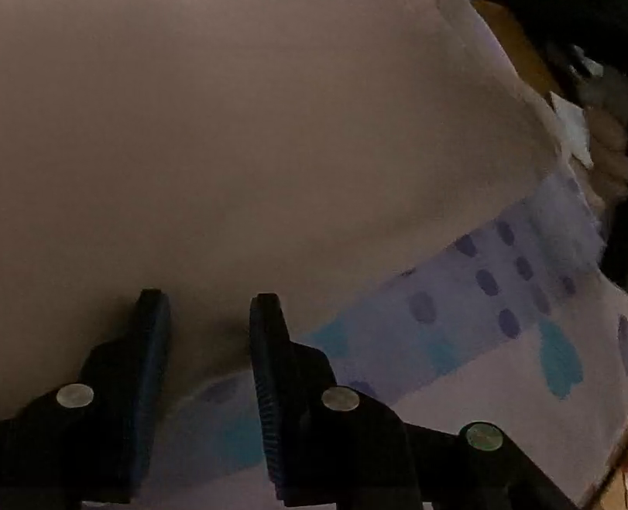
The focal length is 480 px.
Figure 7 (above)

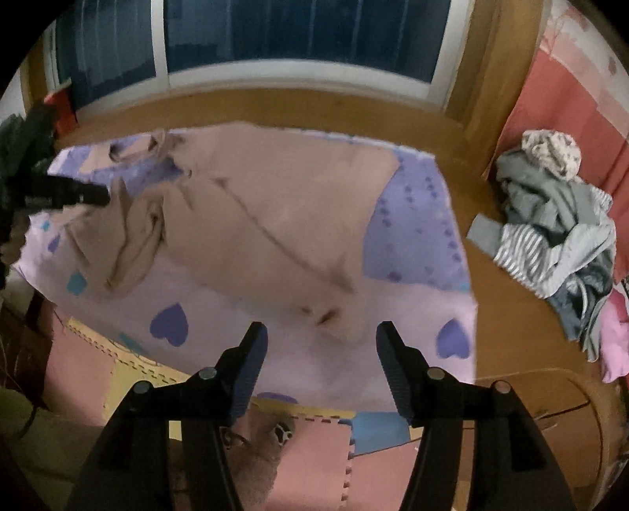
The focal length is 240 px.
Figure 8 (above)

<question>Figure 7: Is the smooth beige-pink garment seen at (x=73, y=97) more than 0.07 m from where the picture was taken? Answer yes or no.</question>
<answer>Yes</answer>
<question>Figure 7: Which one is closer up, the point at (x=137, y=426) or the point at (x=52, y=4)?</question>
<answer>It looks like the point at (x=137, y=426) is nearer.</answer>
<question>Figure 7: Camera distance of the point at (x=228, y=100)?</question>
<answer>Depth: 0.165 m.</answer>
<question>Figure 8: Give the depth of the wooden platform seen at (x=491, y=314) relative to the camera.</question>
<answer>Close to 0.215 m.</answer>
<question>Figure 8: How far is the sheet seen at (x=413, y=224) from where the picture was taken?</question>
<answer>Close to 0.264 m.</answer>
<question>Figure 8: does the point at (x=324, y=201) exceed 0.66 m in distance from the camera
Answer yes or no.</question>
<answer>No</answer>
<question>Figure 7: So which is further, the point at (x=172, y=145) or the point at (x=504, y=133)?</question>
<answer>The point at (x=504, y=133) is further.</answer>
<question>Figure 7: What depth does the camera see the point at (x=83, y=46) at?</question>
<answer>Somewhere near 0.141 m.</answer>
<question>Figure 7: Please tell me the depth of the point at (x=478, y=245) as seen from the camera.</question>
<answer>The camera is 0.207 m from the point at (x=478, y=245).</answer>
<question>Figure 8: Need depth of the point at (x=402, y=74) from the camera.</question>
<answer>About 0.347 m from the camera.</answer>
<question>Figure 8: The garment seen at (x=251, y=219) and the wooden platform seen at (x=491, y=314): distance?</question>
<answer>About 0.285 m, straight-line.</answer>
